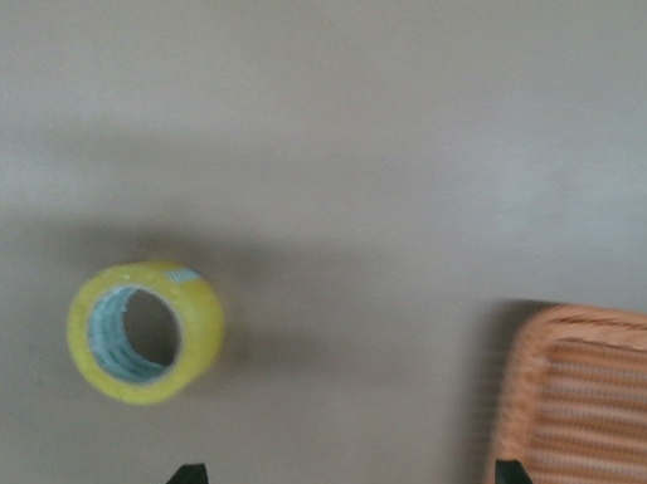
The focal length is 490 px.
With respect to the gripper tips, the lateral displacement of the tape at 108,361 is 21 centimeters to the left.
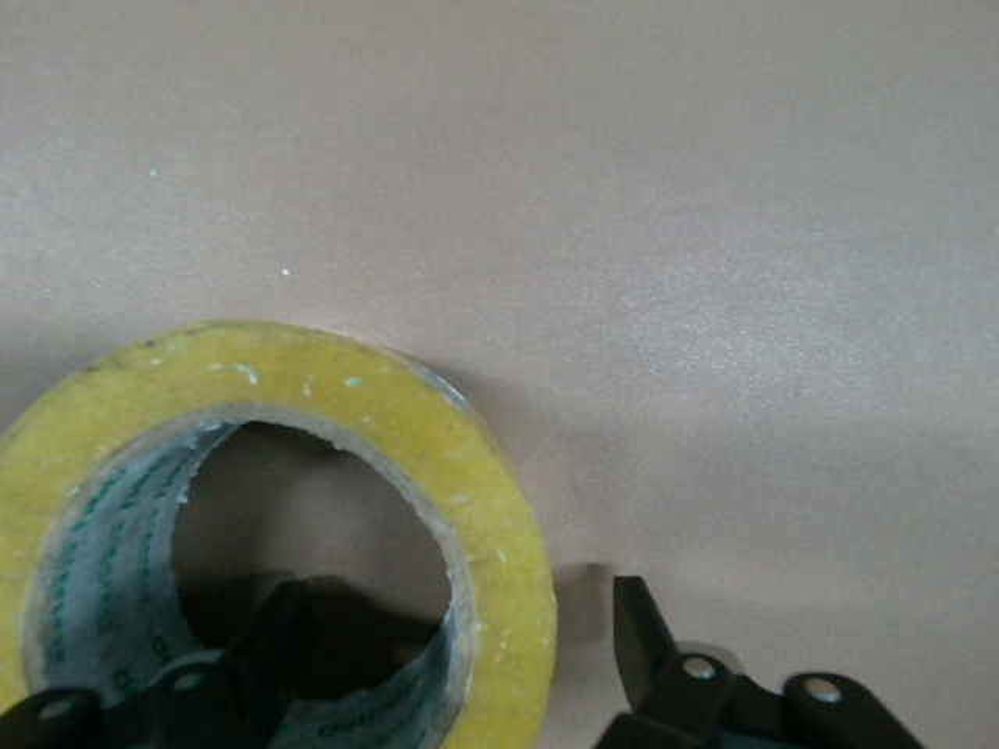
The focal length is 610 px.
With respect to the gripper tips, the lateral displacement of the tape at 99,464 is 6 centimeters to the left.
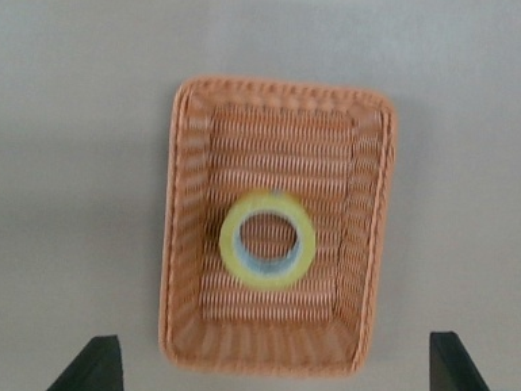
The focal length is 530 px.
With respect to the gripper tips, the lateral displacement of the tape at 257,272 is 5 centimeters to the left.
